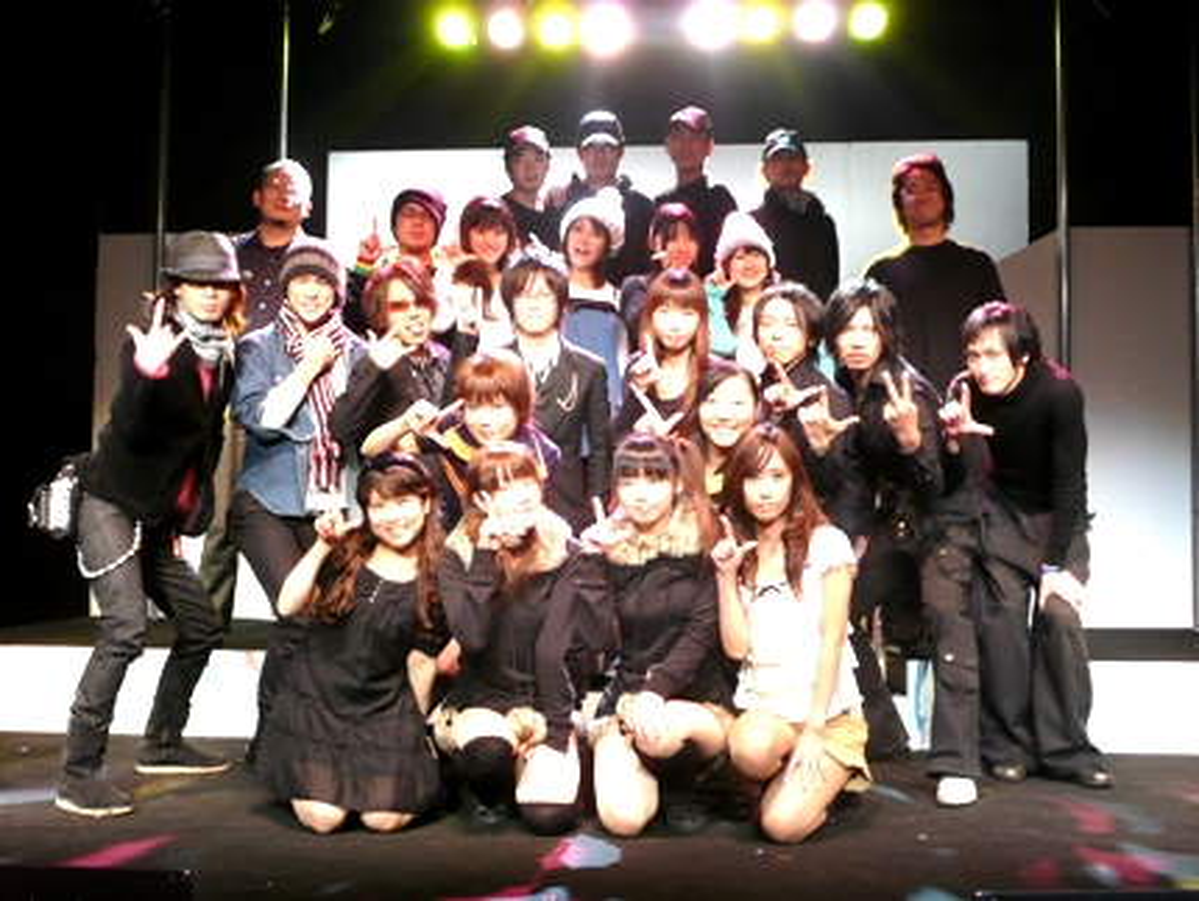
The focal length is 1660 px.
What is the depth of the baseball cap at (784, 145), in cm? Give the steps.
Endpoints: (761, 153), (807, 153)
Actual size: about 18.7 cm
Size in the image = 807 - 761 = 46 px
Distance = focal length * actual size / size in the image = 1660 * 18.7 / 46 = 674.8 cm
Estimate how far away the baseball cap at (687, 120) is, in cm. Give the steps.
Endpoints: (667, 121), (712, 127)
Actual size: about 18.2 cm
Size in the image = sqrt((712 - 667)^2 + (127 - 121)^2) = 45 px
Distance = focal length * actual size / size in the image = 1660 * 18.2 / 45 = 671.4 cm
